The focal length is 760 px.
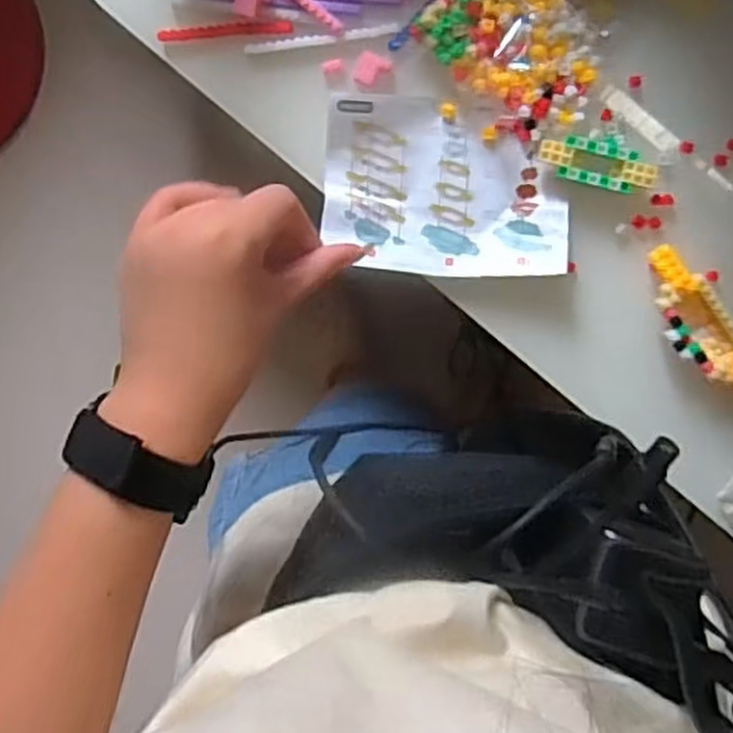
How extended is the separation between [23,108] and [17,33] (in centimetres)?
13.8

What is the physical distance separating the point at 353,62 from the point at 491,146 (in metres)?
0.111

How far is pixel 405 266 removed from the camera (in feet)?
1.682

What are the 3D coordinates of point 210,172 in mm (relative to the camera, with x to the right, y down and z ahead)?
(-299, -377, 1432)

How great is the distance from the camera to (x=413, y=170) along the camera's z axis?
50.7cm

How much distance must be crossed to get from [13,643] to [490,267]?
0.336 m

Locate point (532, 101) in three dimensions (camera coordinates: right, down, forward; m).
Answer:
(0.110, -0.176, 0.476)

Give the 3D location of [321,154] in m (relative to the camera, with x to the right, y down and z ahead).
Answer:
(-0.031, -0.149, 0.515)

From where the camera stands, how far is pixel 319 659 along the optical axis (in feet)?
0.924

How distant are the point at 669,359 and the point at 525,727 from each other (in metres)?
0.324

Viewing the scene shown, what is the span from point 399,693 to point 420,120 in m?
0.359

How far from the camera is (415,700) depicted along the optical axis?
0.264 metres

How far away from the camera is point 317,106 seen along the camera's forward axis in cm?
50.9

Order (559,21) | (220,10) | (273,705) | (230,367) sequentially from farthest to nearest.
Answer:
(220,10), (559,21), (230,367), (273,705)

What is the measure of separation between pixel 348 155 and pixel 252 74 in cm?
9.0

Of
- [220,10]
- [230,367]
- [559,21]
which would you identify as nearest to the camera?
[230,367]

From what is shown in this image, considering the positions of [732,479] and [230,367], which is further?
[732,479]

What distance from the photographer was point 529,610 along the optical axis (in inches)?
13.40

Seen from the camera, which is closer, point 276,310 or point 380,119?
point 276,310

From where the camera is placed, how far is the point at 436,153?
0.502m

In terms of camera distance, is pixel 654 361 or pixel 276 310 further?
pixel 654 361

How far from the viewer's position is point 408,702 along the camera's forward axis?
10.36 inches

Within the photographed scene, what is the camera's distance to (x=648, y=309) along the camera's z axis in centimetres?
51.0
